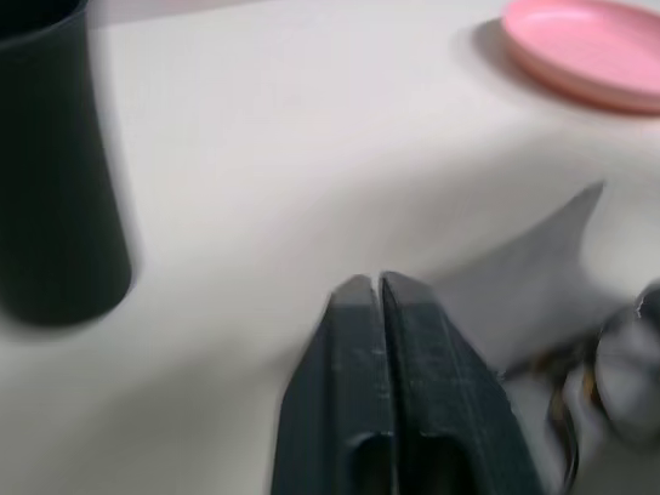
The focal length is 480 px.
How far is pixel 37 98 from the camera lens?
126 millimetres

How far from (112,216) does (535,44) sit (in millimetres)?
397

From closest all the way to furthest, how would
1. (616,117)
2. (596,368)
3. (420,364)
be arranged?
1. (420,364)
2. (596,368)
3. (616,117)

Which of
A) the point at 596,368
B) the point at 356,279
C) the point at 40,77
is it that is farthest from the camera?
the point at 596,368

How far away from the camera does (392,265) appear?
0.224 m

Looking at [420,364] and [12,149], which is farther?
[12,149]

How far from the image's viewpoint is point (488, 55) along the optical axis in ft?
1.348

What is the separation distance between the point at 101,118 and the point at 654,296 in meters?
0.234

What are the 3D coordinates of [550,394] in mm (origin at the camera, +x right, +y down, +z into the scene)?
(86, 58, 186)

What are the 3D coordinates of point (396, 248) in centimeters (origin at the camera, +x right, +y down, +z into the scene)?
(3.2, 0.0, 23.2)

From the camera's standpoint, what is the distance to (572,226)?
252 mm

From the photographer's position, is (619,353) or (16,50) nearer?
(16,50)

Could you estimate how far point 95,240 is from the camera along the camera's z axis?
6.77 inches

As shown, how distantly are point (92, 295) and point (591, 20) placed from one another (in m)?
0.503

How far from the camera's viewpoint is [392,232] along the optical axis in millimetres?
240

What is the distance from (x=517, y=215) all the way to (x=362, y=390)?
219 mm

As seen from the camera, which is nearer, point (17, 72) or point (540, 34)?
point (17, 72)

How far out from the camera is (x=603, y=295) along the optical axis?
0.733ft

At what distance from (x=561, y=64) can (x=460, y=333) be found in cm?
35.3

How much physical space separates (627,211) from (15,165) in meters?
0.289

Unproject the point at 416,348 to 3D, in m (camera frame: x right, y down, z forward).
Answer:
(0.012, 0.015, 0.069)

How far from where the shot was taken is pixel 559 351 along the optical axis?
0.654 ft

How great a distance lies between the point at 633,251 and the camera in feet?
0.798
